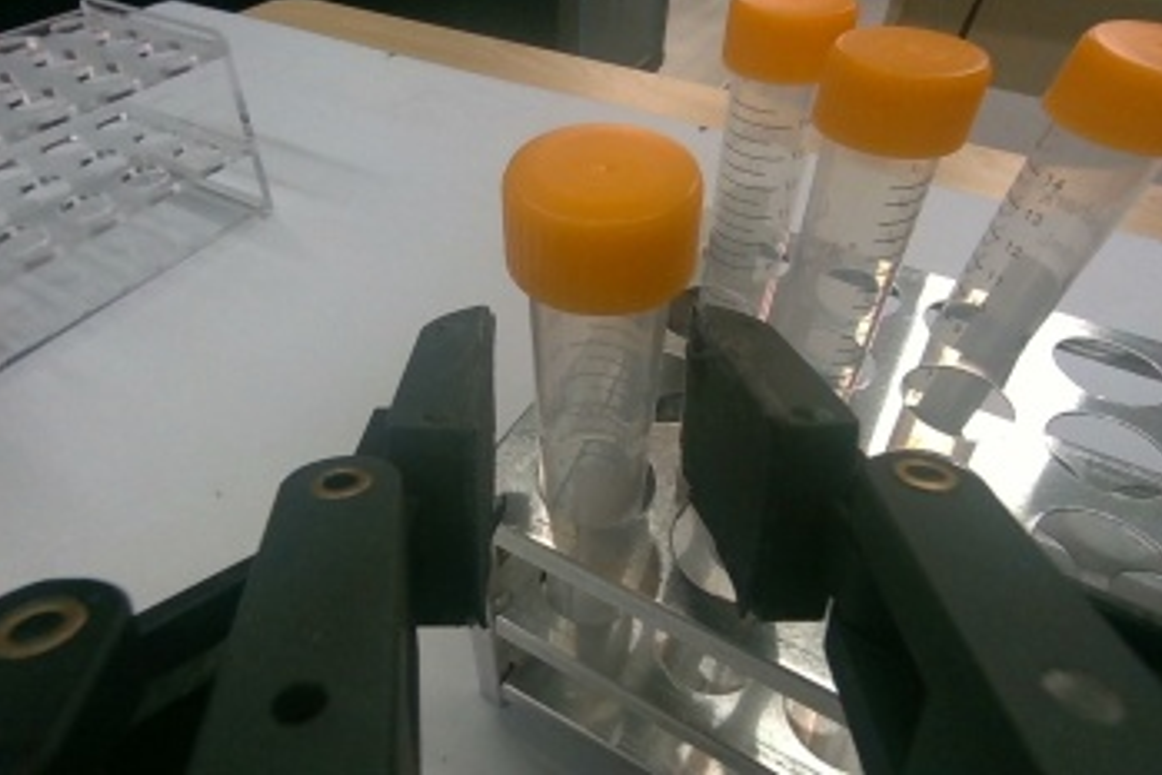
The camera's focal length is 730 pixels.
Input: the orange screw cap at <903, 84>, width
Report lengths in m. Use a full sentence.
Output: The orange screw cap at <903, 84> measures 0.020 metres across.
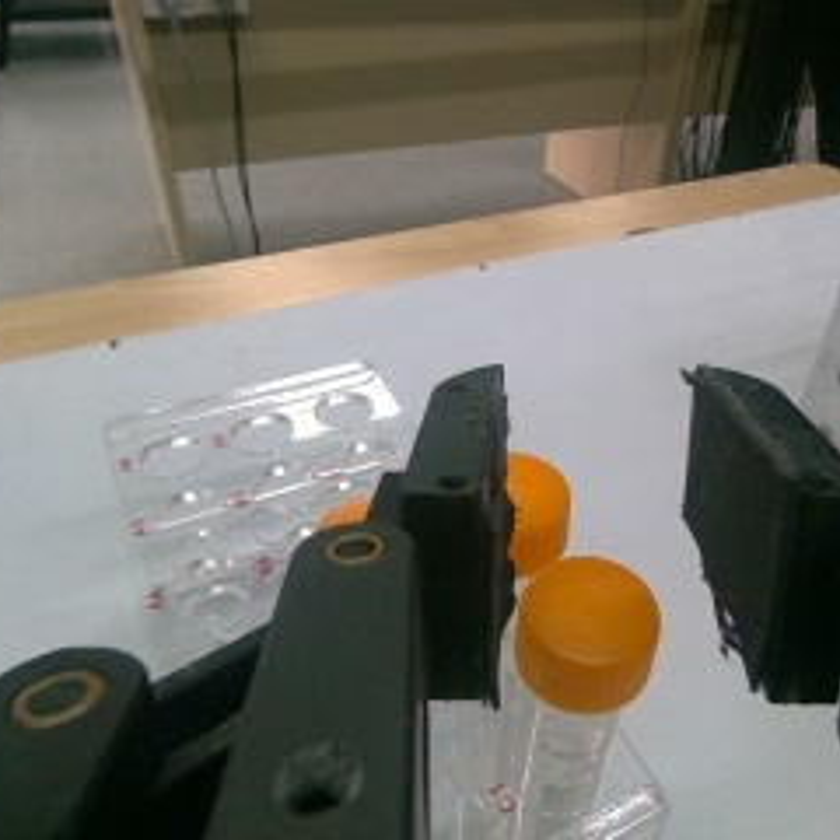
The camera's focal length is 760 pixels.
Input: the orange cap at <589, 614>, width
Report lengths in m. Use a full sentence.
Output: The orange cap at <589, 614> measures 0.018 metres across.
